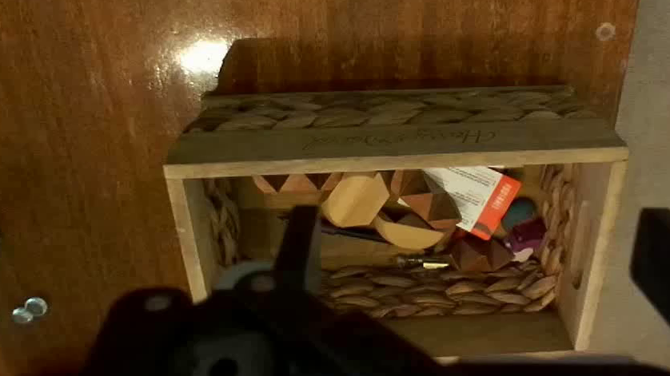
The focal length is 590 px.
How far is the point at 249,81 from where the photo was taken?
472 millimetres

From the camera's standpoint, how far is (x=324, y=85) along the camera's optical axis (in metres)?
0.472

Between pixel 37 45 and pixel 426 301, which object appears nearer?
pixel 37 45

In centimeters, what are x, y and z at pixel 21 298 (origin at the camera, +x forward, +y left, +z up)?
(60.0, 30.8, -10.9)

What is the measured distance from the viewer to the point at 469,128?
0.399 meters

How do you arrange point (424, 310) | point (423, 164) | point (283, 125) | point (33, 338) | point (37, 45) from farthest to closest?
1. point (33, 338)
2. point (424, 310)
3. point (37, 45)
4. point (283, 125)
5. point (423, 164)

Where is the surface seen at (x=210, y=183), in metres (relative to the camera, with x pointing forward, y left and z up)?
(0.451, 0.094, 0.004)

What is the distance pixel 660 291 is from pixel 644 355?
75.42 inches

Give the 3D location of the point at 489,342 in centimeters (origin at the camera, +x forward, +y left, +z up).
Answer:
(47.7, -12.6, -12.6)

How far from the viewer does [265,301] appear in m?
0.111

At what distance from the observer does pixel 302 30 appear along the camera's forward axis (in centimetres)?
44.8

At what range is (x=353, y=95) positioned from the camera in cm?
46.1

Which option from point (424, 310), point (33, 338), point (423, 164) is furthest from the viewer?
point (33, 338)

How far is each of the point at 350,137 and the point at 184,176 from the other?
110 millimetres

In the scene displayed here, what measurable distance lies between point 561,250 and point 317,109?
0.233 m

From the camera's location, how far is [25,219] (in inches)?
21.55

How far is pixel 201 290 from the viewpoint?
430 millimetres

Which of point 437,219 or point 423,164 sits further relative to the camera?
point 437,219

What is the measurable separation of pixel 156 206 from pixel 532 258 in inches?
13.62

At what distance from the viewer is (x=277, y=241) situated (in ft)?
1.772

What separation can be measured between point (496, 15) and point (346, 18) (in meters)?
0.115

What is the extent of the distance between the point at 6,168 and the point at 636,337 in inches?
69.34

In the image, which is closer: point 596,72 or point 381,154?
point 381,154
